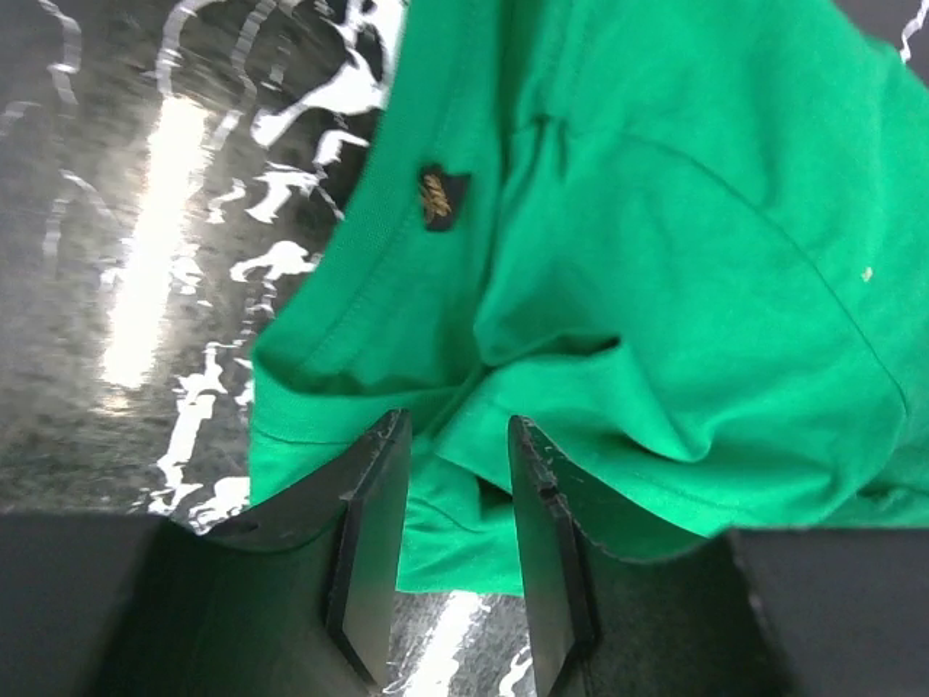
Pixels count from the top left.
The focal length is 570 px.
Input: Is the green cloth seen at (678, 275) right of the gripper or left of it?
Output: right
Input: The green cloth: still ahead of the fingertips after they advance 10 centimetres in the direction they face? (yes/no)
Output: no
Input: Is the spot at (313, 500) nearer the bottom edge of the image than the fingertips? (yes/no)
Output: yes
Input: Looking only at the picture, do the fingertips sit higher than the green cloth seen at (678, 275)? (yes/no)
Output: no
